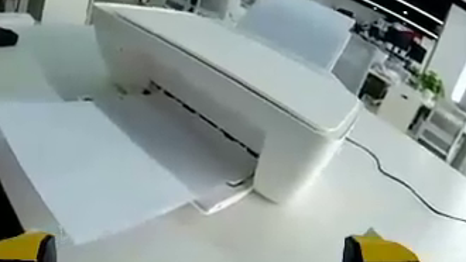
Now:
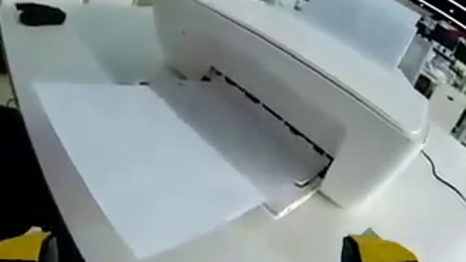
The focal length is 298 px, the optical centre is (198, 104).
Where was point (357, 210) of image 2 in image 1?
[292, 205]
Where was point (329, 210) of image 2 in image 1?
[264, 207]
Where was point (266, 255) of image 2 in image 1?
[199, 247]
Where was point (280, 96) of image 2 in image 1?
[212, 105]
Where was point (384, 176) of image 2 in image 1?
[307, 172]
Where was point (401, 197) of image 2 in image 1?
[341, 193]
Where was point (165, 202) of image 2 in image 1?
[103, 201]
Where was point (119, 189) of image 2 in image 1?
[63, 191]
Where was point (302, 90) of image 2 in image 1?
[224, 99]
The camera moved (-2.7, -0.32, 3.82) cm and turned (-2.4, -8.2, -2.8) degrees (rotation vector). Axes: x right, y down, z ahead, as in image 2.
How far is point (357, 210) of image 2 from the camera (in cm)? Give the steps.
Match in image 1: (292, 205)
Lens distortion: too large to triangulate
Estimated depth: about 32.9 cm
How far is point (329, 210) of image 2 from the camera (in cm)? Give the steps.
Match in image 1: (264, 207)
Lens distortion: too large to triangulate
Estimated depth: about 31.6 cm
